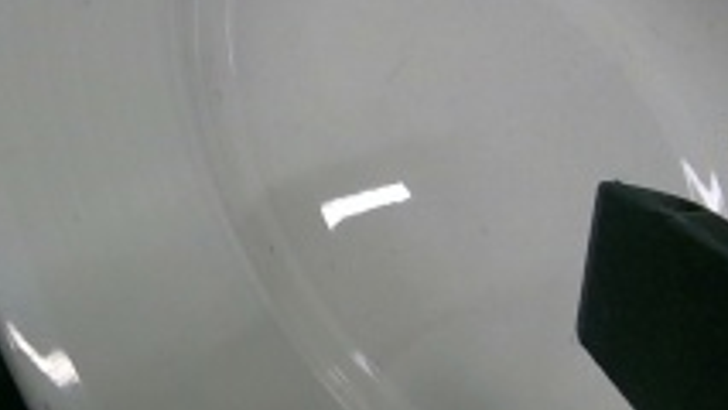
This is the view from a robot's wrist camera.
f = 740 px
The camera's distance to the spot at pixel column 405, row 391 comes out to 11.0 centimetres.
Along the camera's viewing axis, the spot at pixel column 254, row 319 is 8.1 centimetres out.
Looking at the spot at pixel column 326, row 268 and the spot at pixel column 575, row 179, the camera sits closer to the spot at pixel column 326, row 268.
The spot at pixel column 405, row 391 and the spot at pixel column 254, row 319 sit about 3.7 centimetres from each other.
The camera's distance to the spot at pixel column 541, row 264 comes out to 13.7 centimetres.
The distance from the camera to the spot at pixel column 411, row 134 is 13.4 centimetres.
